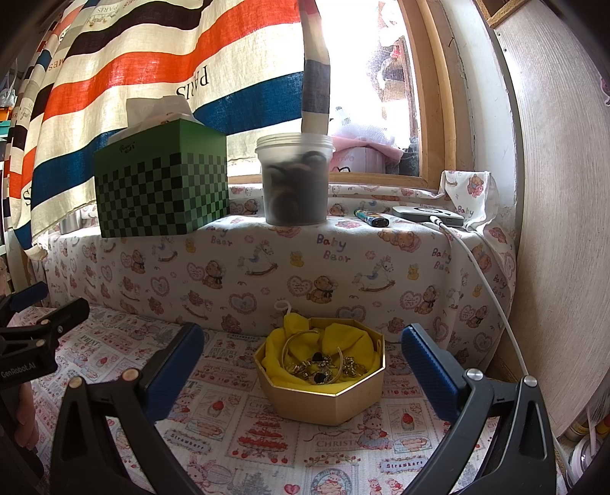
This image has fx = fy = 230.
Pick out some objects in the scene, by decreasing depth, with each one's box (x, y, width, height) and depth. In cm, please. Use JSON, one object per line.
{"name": "white electronic device", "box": [392, 206, 72, 21], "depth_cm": 26.3}
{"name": "clear plastic container", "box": [255, 133, 79, 93], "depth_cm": 24.1}
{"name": "yellow cloth", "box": [262, 313, 118, 81], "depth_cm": 22.4}
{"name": "green checkered tissue box", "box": [93, 120, 135, 118], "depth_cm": 21.5}
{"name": "metal bracelet", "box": [280, 329, 64, 56], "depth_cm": 21.3}

